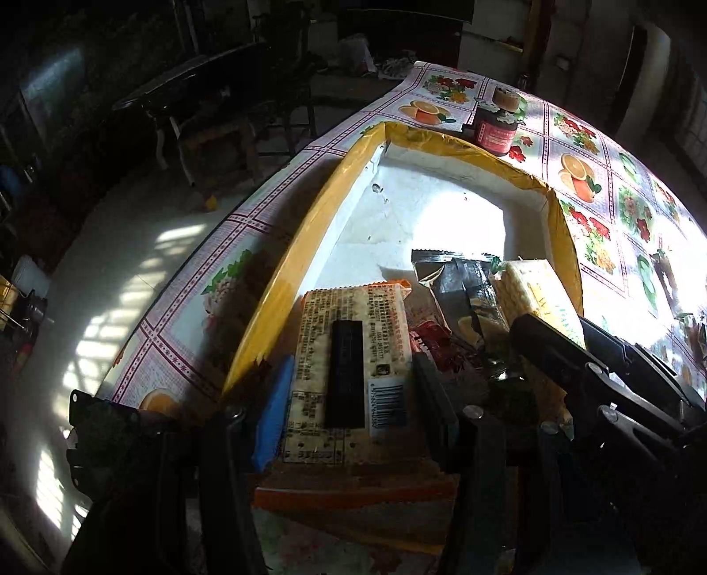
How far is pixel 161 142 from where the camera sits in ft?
4.589

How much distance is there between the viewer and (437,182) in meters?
0.237

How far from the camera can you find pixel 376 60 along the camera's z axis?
1548 mm

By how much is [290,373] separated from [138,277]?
4.951 feet

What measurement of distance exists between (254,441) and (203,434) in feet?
0.052

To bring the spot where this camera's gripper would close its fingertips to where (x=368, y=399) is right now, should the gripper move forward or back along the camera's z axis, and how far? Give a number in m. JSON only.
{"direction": "back", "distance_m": 0.030}

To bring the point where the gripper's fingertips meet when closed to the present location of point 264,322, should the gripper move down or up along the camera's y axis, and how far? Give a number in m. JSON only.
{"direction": "up", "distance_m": 0.020}

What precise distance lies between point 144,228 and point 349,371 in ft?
5.890

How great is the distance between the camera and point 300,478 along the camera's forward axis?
0.265 ft

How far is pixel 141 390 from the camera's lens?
5.56 inches

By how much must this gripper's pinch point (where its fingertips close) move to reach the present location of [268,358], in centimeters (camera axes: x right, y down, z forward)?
(-4.3, 0.0, 0.4)

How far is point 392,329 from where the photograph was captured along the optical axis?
4.94 inches

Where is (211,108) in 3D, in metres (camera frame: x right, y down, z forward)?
(-0.837, -1.104, 1.199)

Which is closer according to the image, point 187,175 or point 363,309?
point 363,309

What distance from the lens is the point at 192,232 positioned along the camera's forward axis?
125.6 cm

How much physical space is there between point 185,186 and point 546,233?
190.0 cm

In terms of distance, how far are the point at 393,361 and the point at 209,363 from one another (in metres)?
0.118

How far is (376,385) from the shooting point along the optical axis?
104 millimetres

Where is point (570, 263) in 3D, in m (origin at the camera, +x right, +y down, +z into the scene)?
(0.169, -0.022, 0.158)

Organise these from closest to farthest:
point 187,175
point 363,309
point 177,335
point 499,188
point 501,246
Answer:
point 363,309 → point 177,335 → point 501,246 → point 499,188 → point 187,175

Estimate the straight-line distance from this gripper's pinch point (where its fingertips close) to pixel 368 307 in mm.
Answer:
30

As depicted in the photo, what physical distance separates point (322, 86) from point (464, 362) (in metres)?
2.236

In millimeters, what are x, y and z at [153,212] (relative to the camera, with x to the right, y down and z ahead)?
(-1268, -510, 1358)

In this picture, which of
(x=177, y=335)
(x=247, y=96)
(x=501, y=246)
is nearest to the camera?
(x=177, y=335)

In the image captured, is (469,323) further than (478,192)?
No

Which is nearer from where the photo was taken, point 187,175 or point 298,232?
point 298,232

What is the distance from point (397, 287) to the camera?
146mm
